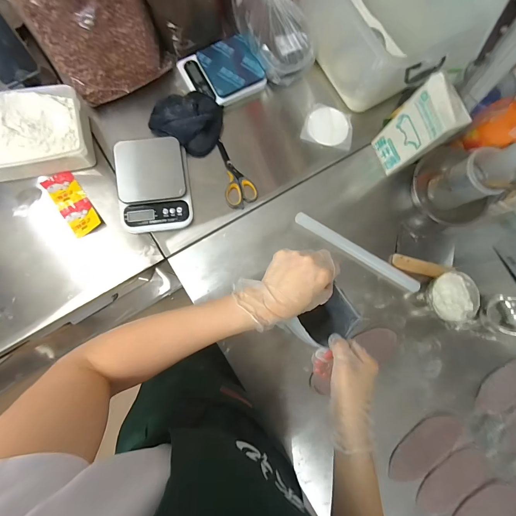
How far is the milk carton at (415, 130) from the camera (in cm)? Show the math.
Edge pixels: (374, 152), (459, 95)
Physical size ~ 21.5 cm
Size in pixels = sqrt((459 - 374)**2 + (152 - 95)**2) = 102 px
Focal length ~ 290 px
Distance from the camera = focal length * physical size / size in pixels = 290 * 21.5 / 102 = 61.1 cm
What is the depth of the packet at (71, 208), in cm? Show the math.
Edge pixels: (52, 175), (91, 231)
Physical size ~ 14.6 cm
Size in pixels = sqrt((91 - 52)**2 + (231 - 175)**2) = 68 px
Distance from the camera = focal length * physical size / size in pixels = 290 * 14.6 / 68 = 62.3 cm
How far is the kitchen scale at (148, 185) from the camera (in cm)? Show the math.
Edge pixels: (148, 138), (159, 231)
Physical size ~ 20.2 cm
Size in pixels = sqrt((159 - 148)**2 + (231 - 138)**2) = 94 px
Distance from the camera = focal length * physical size / size in pixels = 290 * 20.2 / 94 = 62.3 cm
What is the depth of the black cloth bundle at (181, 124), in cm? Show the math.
Edge pixels: (157, 101), (220, 137)
Physical size ~ 16.0 cm
Size in pixels = sqrt((220 - 157)**2 + (137 - 101)**2) = 73 px
Distance from the camera = focal length * physical size / size in pixels = 290 * 16.0 / 73 = 63.6 cm
